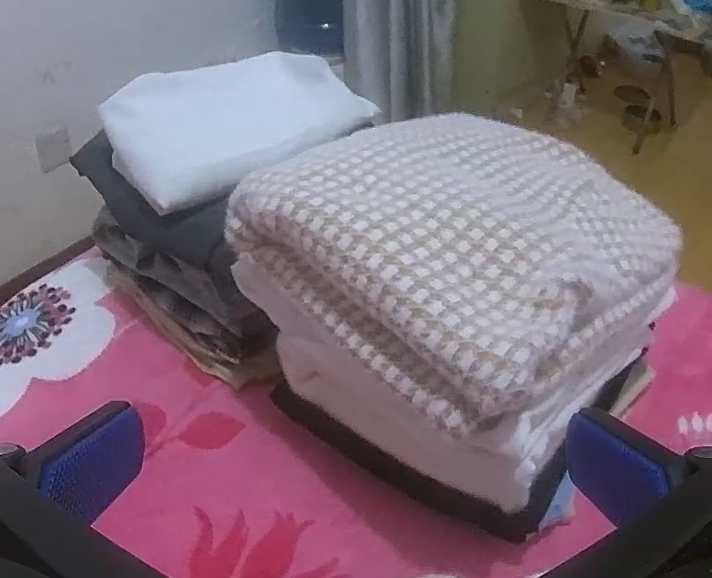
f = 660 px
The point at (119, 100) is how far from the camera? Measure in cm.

53.5

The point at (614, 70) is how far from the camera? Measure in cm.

234.7

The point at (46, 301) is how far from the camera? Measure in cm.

65.1

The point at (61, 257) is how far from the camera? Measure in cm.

139.1

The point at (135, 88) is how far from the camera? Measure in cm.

54.1

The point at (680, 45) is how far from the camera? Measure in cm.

258.1

